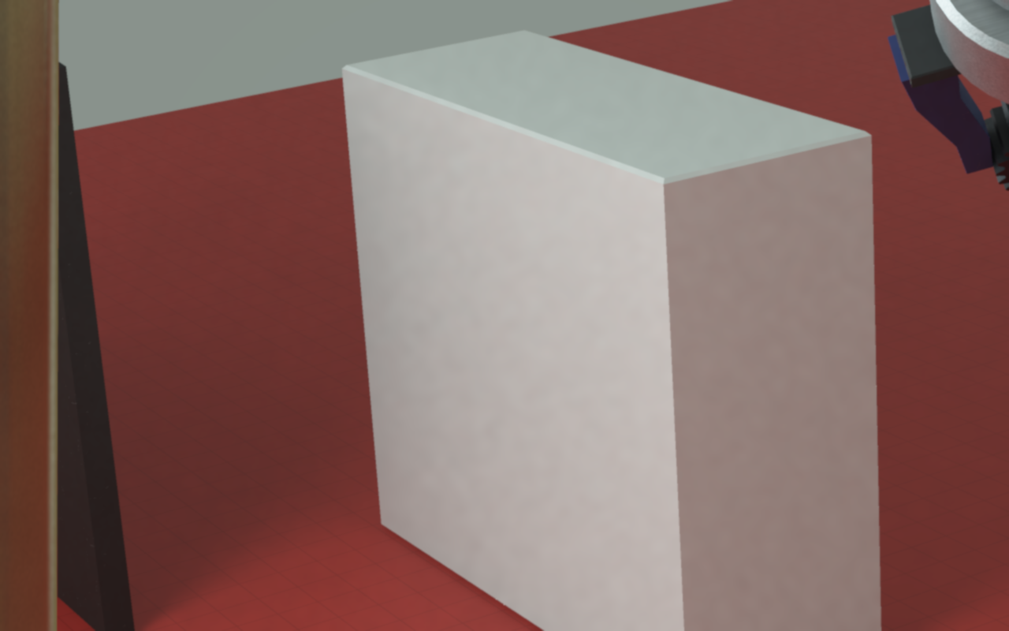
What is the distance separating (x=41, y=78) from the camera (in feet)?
1.239

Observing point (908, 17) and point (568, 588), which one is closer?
point (908, 17)

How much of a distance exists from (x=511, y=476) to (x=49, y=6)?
230.4cm

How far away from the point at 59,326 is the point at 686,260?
0.692 metres

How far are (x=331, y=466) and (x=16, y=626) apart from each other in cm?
278.8

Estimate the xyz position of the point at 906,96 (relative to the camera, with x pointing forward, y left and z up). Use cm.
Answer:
(468.7, -72.7, 39.6)

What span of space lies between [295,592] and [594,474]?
462 millimetres

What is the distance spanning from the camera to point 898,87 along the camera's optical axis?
4750 millimetres

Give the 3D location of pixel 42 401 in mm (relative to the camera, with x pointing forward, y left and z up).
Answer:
(387, 69, -13)

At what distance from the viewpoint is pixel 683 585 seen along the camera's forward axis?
7.958 feet

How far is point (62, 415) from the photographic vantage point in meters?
2.693

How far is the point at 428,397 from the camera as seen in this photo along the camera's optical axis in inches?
110.32

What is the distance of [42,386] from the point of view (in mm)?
386

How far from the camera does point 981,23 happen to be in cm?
68.8

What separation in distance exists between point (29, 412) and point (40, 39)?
0.181ft

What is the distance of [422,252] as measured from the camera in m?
2.737

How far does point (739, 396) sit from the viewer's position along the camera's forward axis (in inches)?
94.68

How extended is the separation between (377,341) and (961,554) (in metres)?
0.680

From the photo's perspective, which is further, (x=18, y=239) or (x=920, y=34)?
(x=920, y=34)

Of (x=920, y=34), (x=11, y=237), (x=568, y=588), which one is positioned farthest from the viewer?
(x=568, y=588)

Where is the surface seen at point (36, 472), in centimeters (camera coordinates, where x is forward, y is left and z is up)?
(38.7, 7.0, -2.3)

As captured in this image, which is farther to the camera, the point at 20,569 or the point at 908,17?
the point at 908,17

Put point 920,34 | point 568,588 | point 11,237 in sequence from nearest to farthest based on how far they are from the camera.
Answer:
1. point 11,237
2. point 920,34
3. point 568,588
